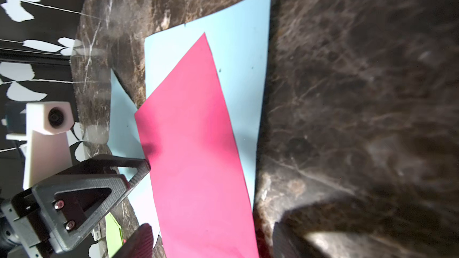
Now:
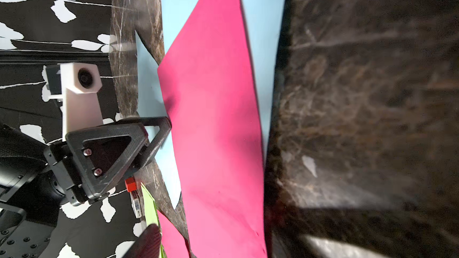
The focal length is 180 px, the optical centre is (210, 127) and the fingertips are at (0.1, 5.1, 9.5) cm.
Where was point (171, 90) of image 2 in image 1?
[150, 136]
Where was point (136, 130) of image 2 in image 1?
[117, 182]
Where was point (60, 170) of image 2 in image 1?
[23, 226]
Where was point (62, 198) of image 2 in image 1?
[12, 247]
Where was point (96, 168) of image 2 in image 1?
[69, 221]
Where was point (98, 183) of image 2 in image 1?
[70, 237]
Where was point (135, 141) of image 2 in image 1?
[115, 193]
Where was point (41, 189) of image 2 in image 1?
out of view
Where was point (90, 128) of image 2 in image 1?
[63, 177]
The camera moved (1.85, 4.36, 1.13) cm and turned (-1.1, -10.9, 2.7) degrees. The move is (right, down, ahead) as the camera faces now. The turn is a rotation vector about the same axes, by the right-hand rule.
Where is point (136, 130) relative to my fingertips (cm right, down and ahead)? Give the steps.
In image 1: (117, 182)
Lens distortion: small, but non-square pixels can throw off triangulation
Depth by eye ≈ 16.2 cm
Right of the camera = (x − centre x) × depth ÷ focal length = (136 − 210) × 16.2 ÷ 180 = -6.7 cm
Down from the camera = (y − centre y) × depth ÷ focal length = (130 − 127) × 16.2 ÷ 180 = 0.3 cm
From the fingertips = (right, down, depth) − fingertips = (-6.7, 0.3, 16.2) − (0.1, 5.1, 9.5) = (-6.8, -4.8, 6.7) cm
Between the fingers? no
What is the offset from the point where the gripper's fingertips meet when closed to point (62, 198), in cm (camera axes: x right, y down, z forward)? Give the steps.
In image 1: (12, 247)
Lens distortion: small
With the camera's turn undone = (12, 247) rotated by (1.1, 10.9, -2.7) degrees = (81, 231)
Shift in y = 231 − 198 = 33 px
Pixels from centre = 231 − 127 = 104 px
Depth = (focal length × move down − pixels from centre × move ahead) ÷ shift = (180 × 4.36 − 104 × 1.13) ÷ 33 = (784.8 − 117.52) ÷ 33 = 667.28 ÷ 33 = 20.2 cm
Right of the camera ≈ -16.7 cm
Down from the camera ≈ 7.4 cm
From the fingertips = (right, down, depth) − fingertips = (-16.7, 7.4, 20.2) − (0.1, 5.1, 9.5) = (-16.8, 2.3, 10.7) cm
Between the fingers? no
